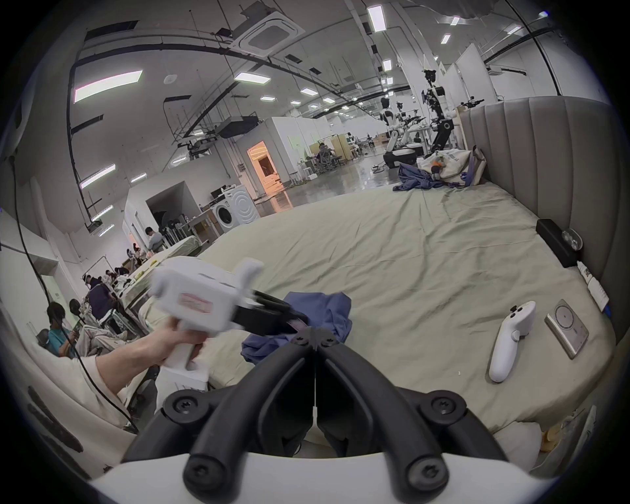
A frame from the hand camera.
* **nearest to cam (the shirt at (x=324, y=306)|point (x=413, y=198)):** The shirt at (x=324, y=306)
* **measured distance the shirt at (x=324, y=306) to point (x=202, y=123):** 840.3 centimeters
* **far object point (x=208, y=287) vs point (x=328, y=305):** Point (x=328, y=305)
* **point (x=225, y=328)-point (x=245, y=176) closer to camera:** Point (x=225, y=328)
